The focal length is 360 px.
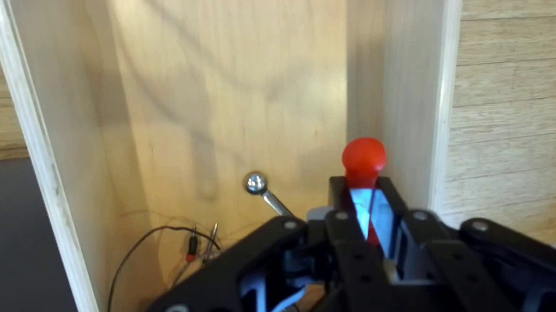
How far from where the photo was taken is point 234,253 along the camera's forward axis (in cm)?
10.4

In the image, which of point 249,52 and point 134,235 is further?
point 134,235

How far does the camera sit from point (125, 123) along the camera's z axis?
296 mm

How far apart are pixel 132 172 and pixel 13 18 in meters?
0.15

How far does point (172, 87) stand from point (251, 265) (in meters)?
0.23

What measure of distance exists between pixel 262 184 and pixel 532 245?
242 millimetres

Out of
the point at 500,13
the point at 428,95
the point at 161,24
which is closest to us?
the point at 428,95

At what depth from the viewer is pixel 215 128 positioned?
1.013ft

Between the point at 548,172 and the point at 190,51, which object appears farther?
the point at 548,172

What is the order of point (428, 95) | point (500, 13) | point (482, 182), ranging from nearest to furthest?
point (428, 95) → point (500, 13) → point (482, 182)

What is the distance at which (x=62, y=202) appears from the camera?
221mm

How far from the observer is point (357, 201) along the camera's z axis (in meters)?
0.16

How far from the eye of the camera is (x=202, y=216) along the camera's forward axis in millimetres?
332

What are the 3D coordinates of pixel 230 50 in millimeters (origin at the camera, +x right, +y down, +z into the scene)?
(-38, -85, 291)

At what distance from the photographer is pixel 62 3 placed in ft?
0.82

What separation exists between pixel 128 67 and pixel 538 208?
1.61 meters

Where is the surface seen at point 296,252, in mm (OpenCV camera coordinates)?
(6, 32, 115)

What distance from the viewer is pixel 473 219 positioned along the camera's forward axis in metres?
0.12

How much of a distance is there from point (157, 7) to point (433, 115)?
8.58 inches

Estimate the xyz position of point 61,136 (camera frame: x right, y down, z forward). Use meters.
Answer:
(-0.132, -0.012, 0.225)

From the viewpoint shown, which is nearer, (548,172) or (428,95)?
(428,95)

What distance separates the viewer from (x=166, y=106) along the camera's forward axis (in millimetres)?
297

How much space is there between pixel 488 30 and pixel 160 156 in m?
1.16
